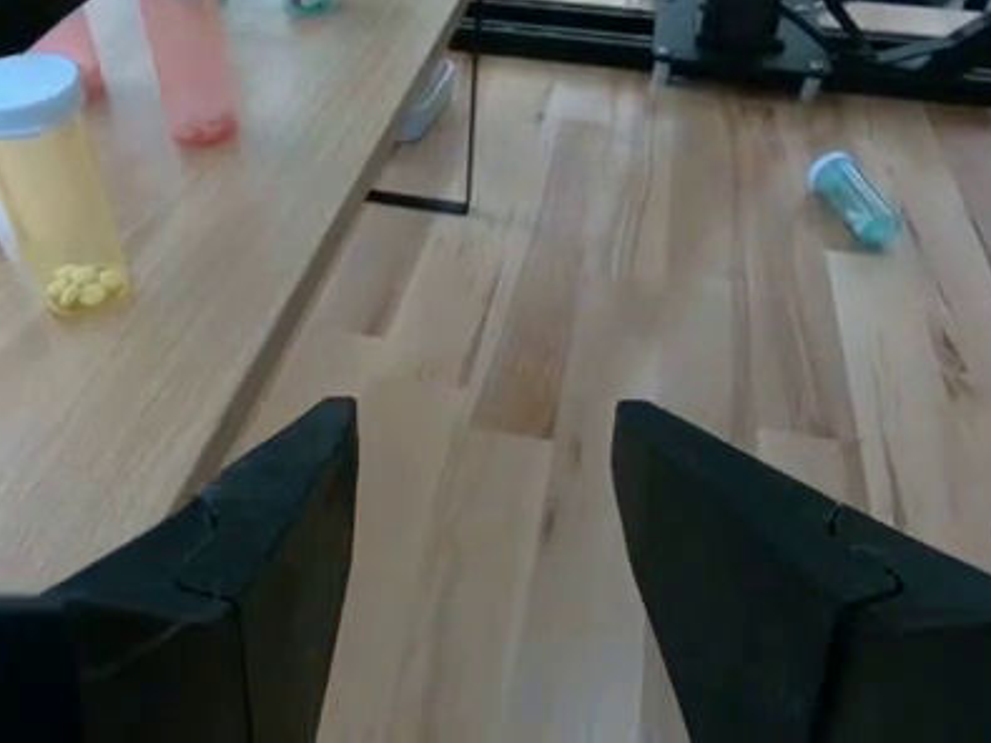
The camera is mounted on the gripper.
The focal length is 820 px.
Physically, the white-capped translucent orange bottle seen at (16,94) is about 6 centimetres in length.
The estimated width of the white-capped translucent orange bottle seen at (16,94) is 2 centimetres.
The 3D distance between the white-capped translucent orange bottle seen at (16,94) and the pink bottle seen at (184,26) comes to 9 centimetres.
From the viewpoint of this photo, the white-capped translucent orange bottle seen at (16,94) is 17 centimetres away.
